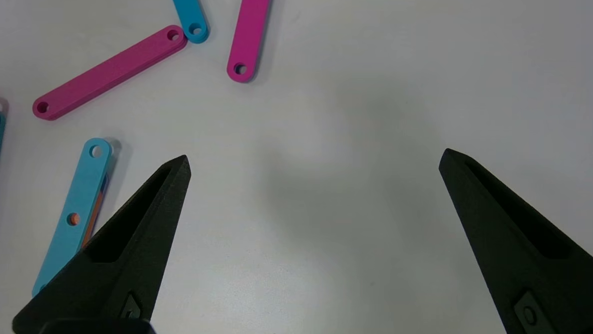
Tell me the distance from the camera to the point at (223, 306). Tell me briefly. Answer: 221 millimetres from the camera.
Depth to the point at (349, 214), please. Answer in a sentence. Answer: Its depth is about 230 millimetres.
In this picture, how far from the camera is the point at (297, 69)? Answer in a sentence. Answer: The point at (297, 69) sits about 250 millimetres away.
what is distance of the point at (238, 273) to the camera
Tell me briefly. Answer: Approximately 224 millimetres.
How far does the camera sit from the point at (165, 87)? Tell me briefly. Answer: About 250 millimetres from the camera.
